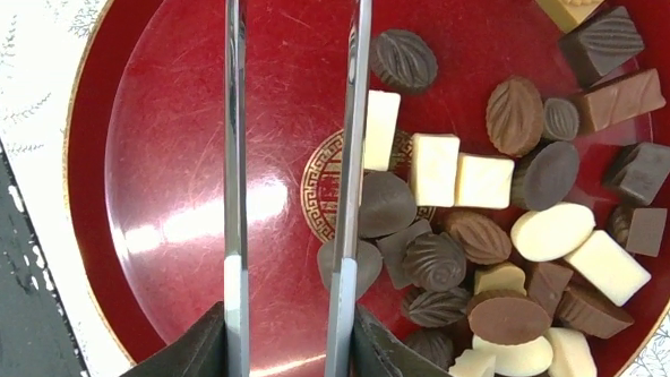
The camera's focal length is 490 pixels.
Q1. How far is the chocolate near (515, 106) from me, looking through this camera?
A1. About 21.9 cm

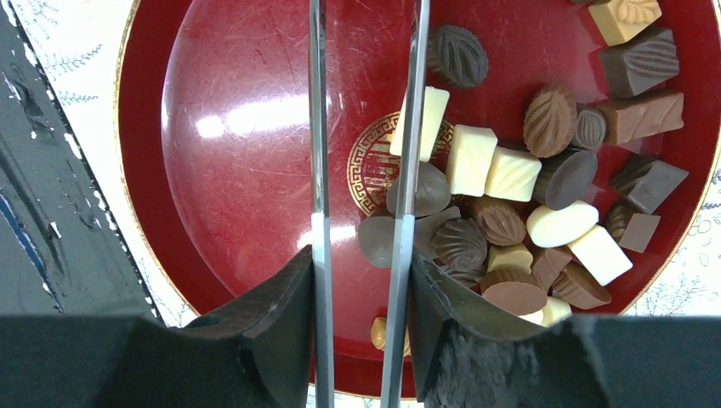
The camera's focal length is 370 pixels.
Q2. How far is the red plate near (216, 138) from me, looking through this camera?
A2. About 20.4 cm

